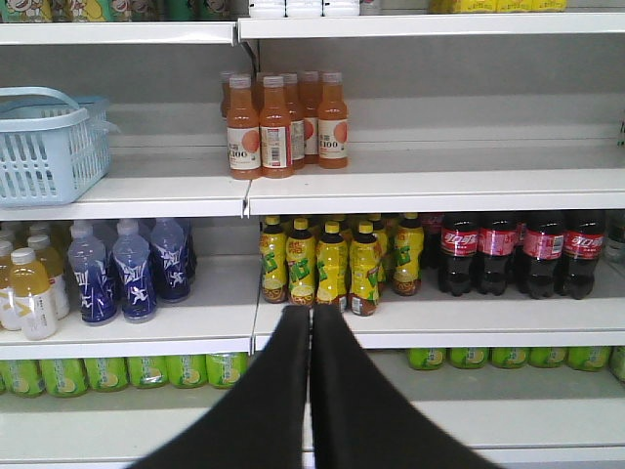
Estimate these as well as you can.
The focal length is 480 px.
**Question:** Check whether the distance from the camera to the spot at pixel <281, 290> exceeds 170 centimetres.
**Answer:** No

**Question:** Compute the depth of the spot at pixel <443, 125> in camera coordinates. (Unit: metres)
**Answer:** 1.177

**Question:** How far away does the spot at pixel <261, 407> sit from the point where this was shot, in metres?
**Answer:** 0.073

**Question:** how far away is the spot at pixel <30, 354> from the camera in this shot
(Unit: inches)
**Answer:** 38.3

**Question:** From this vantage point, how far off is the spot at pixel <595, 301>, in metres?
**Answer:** 1.084

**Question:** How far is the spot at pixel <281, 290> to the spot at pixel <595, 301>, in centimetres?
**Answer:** 69.9

